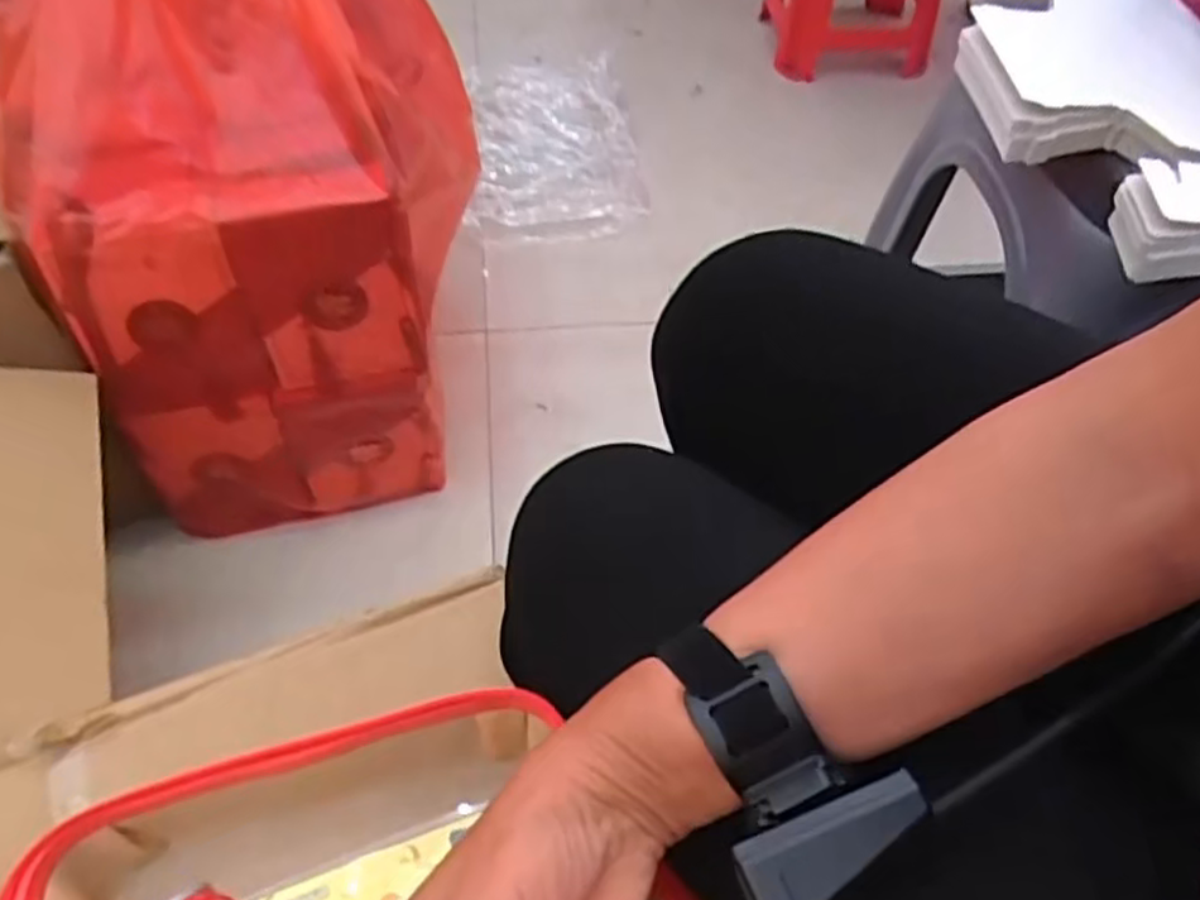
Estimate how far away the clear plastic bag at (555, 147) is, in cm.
126.8
